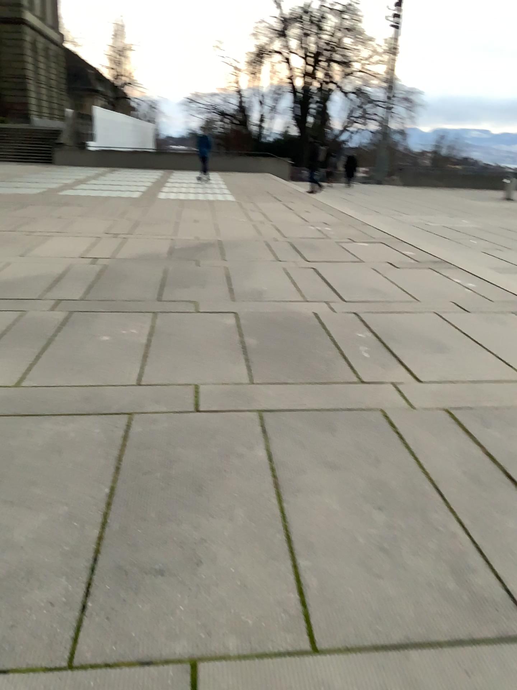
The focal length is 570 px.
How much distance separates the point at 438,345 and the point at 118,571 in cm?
325

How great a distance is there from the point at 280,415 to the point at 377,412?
584mm

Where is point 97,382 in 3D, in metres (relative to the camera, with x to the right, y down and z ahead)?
(-1.03, 0.29, 3.66)

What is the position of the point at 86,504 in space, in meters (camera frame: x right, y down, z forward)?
(-0.73, 0.71, 2.44)

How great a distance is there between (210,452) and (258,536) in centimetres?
70

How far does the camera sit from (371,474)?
2.75 m

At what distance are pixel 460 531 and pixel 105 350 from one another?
2772 millimetres

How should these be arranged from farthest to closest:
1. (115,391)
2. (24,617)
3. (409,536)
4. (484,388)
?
(484,388), (115,391), (409,536), (24,617)

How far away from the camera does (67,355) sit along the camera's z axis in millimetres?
4082

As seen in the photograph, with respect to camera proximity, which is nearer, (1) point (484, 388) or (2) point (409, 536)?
(2) point (409, 536)

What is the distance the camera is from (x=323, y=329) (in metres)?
4.79

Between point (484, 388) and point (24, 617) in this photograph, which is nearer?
point (24, 617)

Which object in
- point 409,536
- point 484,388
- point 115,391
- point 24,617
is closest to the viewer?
point 24,617

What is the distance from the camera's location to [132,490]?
255cm

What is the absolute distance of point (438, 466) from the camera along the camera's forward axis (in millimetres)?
2838

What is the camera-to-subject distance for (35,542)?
7.27 feet

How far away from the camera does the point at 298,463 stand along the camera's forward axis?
9.27 ft

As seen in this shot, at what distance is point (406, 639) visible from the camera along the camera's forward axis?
183cm

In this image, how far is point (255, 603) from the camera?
1.95 meters

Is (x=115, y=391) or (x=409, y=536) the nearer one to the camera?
(x=409, y=536)

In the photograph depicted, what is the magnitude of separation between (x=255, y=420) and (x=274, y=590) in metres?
1.33

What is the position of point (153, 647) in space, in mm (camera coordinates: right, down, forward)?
(-322, 957, 1768)

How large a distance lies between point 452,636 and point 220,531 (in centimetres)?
92
